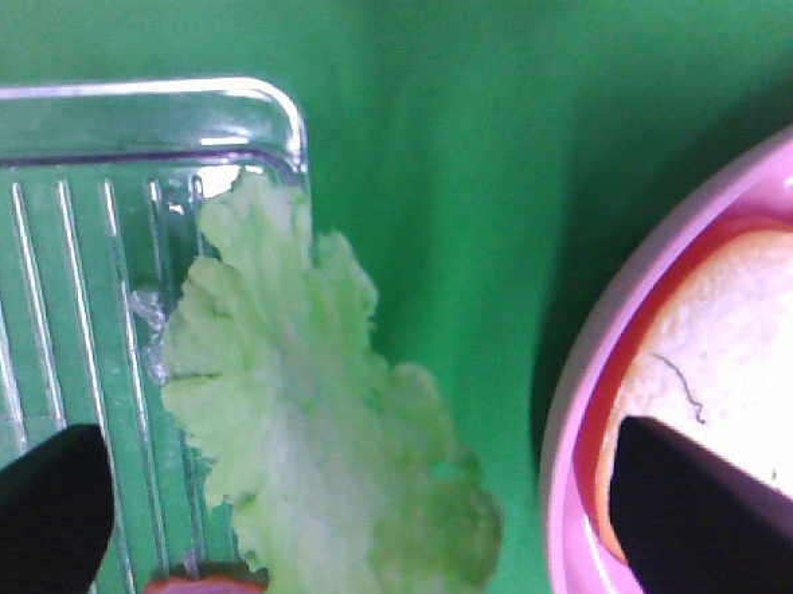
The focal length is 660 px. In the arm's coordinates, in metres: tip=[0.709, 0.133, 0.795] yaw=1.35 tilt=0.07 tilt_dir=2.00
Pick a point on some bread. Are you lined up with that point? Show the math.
Bread: pixel (710, 366)
Spot straight below the gripper: (359, 467)
Gap right in the image ≈ 0.088 m
Gap up in the image ≈ 0.001 m
Image right, in the arm's axes = (cos(yaw), sin(yaw)) = (cos(1.35), sin(1.35)) = (0.219, 0.976)
Image up, in the arm's axes = (-sin(yaw), cos(yaw)) = (-0.976, 0.219)
Move = gap right * image right + gap up * image up = 0.088 * (0.219, 0.976) + 0.001 * (-0.976, 0.219) = (0.018, 0.086) m
Target = tip + move = (0.709, 0.133) + (0.018, 0.086) = (0.727, 0.219) m
Length of the move = sqrt(0.018^2 + 0.086^2) = 0.088 m
Lined up (within 0.02 m)? 0.088 >= 0.02, so no
